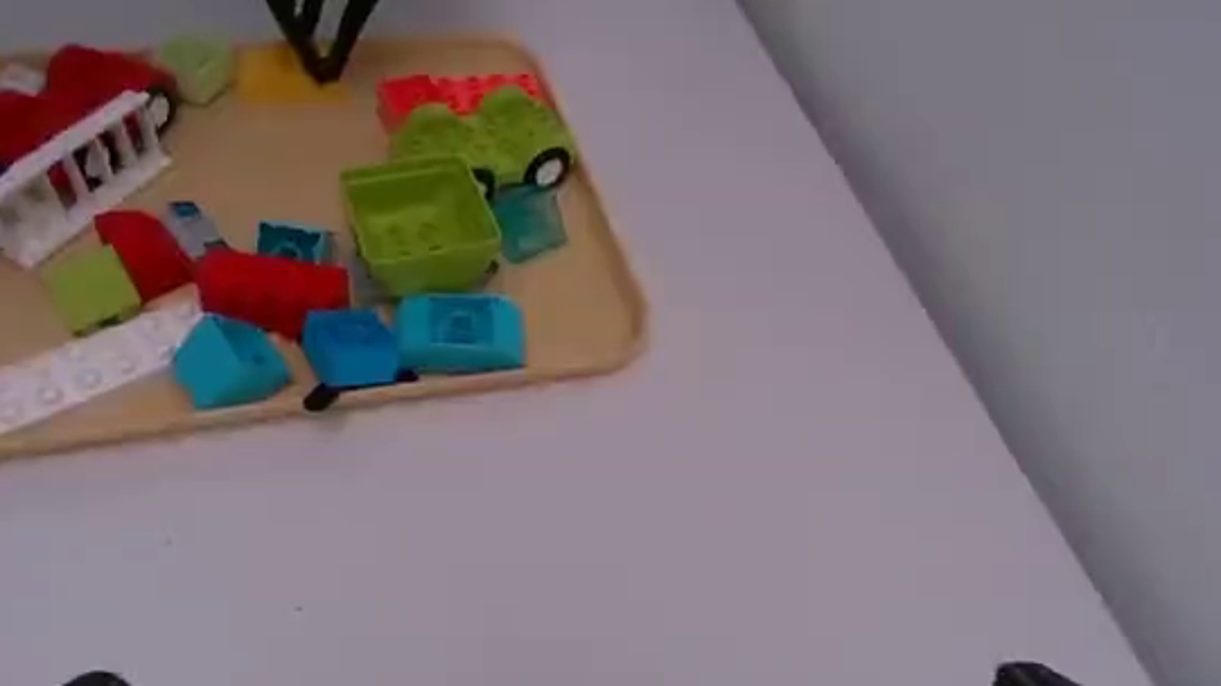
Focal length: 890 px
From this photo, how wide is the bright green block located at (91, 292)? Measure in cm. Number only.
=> 3.2
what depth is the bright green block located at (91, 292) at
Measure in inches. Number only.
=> 15.4
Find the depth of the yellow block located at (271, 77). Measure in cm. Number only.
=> 50.7
